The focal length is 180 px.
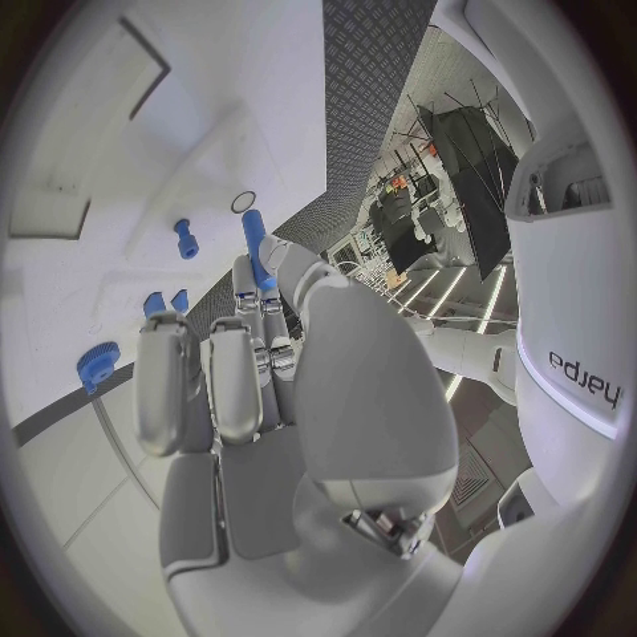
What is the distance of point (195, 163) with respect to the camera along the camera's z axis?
7.1cm

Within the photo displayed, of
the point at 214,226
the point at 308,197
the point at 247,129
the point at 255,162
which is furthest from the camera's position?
the point at 308,197

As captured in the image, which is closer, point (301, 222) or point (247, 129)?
point (247, 129)

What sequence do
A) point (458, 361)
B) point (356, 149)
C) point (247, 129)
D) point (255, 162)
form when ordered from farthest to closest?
point (458, 361)
point (356, 149)
point (255, 162)
point (247, 129)

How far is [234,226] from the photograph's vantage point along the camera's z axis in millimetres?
151

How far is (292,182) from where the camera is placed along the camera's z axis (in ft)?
0.507

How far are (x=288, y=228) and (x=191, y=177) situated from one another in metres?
0.188

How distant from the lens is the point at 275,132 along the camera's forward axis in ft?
0.301

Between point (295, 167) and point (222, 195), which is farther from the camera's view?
point (295, 167)

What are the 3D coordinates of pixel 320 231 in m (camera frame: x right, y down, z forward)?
(0.017, -0.150, 0.370)

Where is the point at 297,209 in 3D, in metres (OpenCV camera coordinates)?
(-0.019, -0.111, 0.212)

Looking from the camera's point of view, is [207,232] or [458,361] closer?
[207,232]

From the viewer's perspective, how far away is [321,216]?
302 mm

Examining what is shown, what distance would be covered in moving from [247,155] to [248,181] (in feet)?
0.072

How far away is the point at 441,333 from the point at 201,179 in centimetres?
52.5

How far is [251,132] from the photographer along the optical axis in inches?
3.18

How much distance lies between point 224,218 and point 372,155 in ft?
0.650

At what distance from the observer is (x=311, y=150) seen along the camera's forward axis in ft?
0.424

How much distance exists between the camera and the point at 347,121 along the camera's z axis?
0.389 ft

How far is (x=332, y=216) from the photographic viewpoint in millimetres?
335

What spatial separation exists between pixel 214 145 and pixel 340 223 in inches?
15.12

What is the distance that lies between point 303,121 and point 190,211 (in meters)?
0.092

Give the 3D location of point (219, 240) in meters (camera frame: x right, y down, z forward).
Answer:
(-0.090, -0.060, 0.154)
